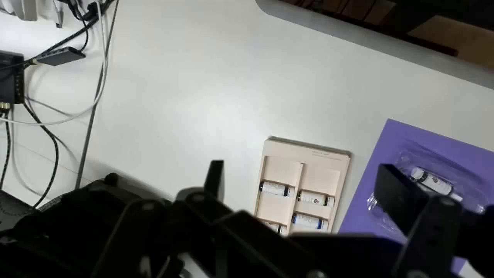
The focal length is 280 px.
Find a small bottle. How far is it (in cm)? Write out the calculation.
Pixel: (270, 187)
Endpoints: (259, 185), (294, 192)
Size in the image = √((294 - 259)² + (192 - 185)²) = 36 px
True size ≈ 8.2 cm
Depth = focal length × true size / size in the image = 280 × 8.2 / 36 = 63.8 cm
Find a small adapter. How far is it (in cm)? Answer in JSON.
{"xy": [67, 54], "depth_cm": 71.7}
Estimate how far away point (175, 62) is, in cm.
67.4
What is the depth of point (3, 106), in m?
0.808
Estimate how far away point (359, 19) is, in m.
0.616
